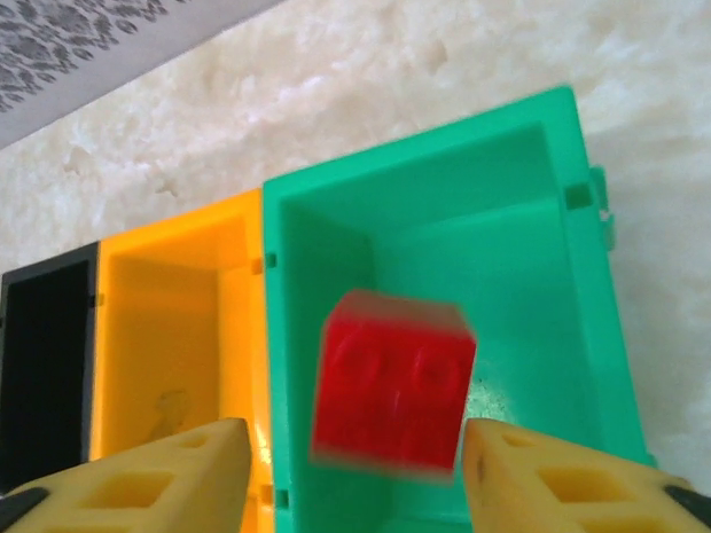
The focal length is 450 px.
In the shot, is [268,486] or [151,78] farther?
[151,78]

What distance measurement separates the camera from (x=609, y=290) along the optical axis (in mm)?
121

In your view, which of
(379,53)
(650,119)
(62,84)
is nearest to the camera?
(650,119)

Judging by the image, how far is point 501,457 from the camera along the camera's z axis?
72 mm

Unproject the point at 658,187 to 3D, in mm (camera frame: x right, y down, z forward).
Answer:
(124, -32, 184)

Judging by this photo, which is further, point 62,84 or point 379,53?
point 62,84

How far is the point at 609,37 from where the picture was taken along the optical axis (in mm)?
201

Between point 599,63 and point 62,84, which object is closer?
point 599,63

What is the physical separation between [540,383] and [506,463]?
5.41 inches

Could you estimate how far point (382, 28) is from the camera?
26.6 cm

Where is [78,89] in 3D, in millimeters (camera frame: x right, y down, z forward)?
(-257, -164, 415)

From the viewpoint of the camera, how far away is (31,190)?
0.477 metres

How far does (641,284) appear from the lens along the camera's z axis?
0.183 metres

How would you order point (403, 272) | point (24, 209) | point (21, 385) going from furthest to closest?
point (24, 209) > point (21, 385) > point (403, 272)

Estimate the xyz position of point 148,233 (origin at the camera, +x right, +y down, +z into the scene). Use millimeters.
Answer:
(-106, -17, 229)

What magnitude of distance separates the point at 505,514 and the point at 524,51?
0.712 ft

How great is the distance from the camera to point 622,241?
0.188 metres

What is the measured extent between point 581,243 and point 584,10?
146mm

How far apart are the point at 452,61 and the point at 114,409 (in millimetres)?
256

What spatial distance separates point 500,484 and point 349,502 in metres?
0.134

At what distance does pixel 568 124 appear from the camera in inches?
5.17

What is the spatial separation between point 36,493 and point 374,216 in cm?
16.6

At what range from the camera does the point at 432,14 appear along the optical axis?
0.250 meters
